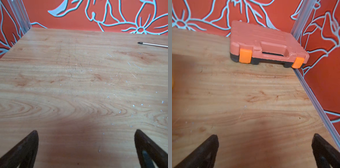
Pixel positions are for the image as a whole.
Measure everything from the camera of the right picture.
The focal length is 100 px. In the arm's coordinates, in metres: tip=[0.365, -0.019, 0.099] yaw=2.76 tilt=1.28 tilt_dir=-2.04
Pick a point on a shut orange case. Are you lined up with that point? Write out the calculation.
Shut orange case: at (269, 44)
Going straight down, the gripper lands at: (249, 159)
Gap right in the image: about 0.019 m
Gap up in the image: about 0.291 m
Image right, in the arm's axes = (cos(yaw), sin(yaw)) = (cos(2.76), sin(2.76)) = (-0.928, 0.372)
Image up, in the arm's axes = (-sin(yaw), cos(yaw)) = (-0.372, -0.928)
Move = gap right * image right + gap up * image up = 0.019 * (-0.928, 0.372) + 0.291 * (-0.372, -0.928) = (-0.126, -0.263) m
Target = tip + move = (0.365, -0.019) + (-0.126, -0.263) = (0.239, -0.282) m
Length of the move = sqrt((-0.126)^2 + (-0.263)^2) = 0.292 m
Lined up (within 0.02 m)? 0.292 >= 0.02, so no
